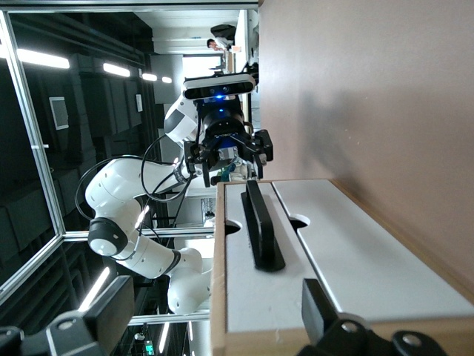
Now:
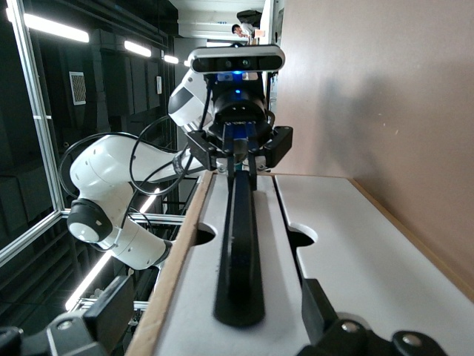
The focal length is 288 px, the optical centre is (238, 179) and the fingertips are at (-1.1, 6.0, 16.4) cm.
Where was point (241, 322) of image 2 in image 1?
[272, 269]
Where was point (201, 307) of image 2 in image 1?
[246, 265]
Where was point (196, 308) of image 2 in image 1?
[243, 266]
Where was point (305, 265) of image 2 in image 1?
[304, 238]
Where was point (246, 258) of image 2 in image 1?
[270, 234]
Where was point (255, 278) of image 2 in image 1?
[276, 245]
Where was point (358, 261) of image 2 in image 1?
[339, 232]
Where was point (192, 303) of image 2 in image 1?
[239, 264]
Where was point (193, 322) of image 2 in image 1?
[244, 273]
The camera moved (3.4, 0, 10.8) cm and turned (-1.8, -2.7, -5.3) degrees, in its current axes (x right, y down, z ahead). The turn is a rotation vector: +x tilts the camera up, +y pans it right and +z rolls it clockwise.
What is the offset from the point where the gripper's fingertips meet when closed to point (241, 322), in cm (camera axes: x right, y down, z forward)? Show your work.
In image 1: (272, 269)
Lens distortion: small
Without the rotation = (272, 269) rotated by (1.8, 2.7, 5.3) degrees = (277, 263)
Parallax in y = 263 − 322 = -59 px
Pixels from centre = 263 − 179 = 84 px
Depth = (focal length × move down − pixels from centre × move ahead) / parallax = (288 × 0 − 84 × 10.8) / (-59) = (0 − 907.2) / (-59) = -907.2 / (-59) = 15.4 cm
Right of the camera ≈ 0.1 cm
Down from the camera ≈ 7.8 cm
Offset = (right, down, depth) − fingertips = (0.1, 7.8, 15.4) − (-1.1, 6.0, 16.4) = (1.2, 1.8, -1.0) cm
Would closing now pinch that exact spot? maybe
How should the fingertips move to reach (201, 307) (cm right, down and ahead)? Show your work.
In image 1: (246, 265)
Lens distortion: small
Without the rotation = (246, 265) rotated by (1.8, 2.7, 5.3) degrees = (252, 256)
Parallax in x = 252 − 201 = 51 px
Pixels from centre = 252 − 238 = 14 px
Depth = (focal length × move right − pixels from centre × move ahead) / parallax = (288 × 3.4 − 14 × 10.8) / 51 = (979.2 − 151.2) / 51 = 828 / 51 = 16.2 cm
Right of the camera = (x − centre x) × depth / focal length = (201 − 238) × 16.2 / 288 = -2.1 cm
Down from the camera = (y − centre y) × depth / focal length = (307 − 179) × 16.2 / 288 = 7.2 cm
Offset = (right, down, depth) − fingertips = (-2.1, 7.2, 16.2) − (-1.1, 6.0, 16.4) = (-1.0, 1.2, -0.2) cm
Would closing now pinch that exact spot? maybe
